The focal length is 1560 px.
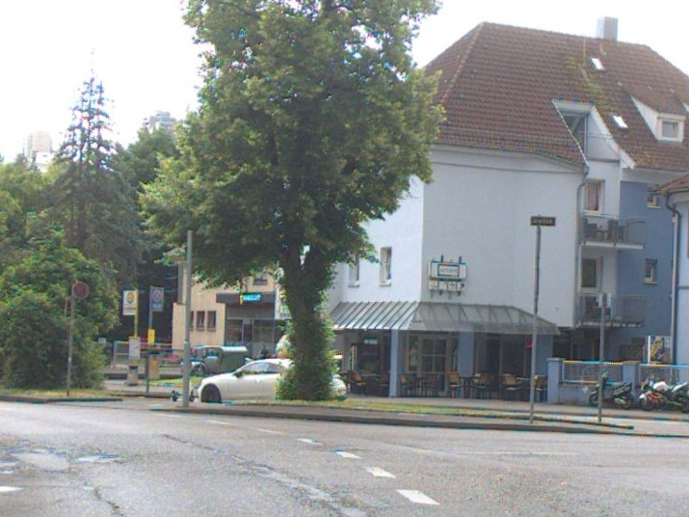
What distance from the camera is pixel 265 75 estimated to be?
3441cm

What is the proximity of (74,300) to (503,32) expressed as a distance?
2898 cm

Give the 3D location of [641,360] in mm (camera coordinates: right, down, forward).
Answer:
(9613, 3138, 50020)

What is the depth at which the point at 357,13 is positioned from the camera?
36302mm

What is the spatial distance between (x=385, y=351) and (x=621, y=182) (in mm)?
11494

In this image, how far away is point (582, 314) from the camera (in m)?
58.1

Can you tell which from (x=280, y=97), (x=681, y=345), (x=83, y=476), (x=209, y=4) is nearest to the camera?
(x=83, y=476)

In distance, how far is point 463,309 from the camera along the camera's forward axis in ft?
187

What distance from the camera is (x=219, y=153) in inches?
1394

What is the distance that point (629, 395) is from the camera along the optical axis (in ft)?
162

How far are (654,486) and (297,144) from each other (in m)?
21.0

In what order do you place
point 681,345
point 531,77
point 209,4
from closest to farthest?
point 209,4
point 681,345
point 531,77

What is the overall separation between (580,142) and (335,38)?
2844cm

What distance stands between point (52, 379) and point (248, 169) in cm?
848

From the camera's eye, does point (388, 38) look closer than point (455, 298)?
Yes

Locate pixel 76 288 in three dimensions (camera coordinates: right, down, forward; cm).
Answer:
(-691, 77, 4055)

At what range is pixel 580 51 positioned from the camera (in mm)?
65226

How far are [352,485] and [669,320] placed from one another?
46358mm

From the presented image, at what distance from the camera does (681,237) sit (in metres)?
54.6

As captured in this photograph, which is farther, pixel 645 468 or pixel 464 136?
pixel 464 136

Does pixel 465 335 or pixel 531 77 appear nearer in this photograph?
pixel 465 335

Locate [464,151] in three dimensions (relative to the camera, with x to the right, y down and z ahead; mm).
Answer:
(4415, -3710, 56896)

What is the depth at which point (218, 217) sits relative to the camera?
37702 millimetres
